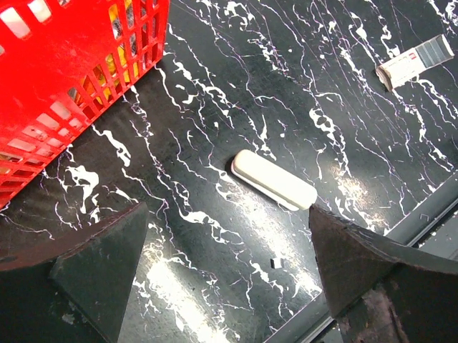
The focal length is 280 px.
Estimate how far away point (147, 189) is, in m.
0.342
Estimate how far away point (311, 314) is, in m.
0.359
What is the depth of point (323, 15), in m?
0.413
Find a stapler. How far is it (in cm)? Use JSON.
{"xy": [274, 180], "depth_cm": 31.9}
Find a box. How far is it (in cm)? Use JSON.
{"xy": [415, 60], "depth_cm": 41.6}
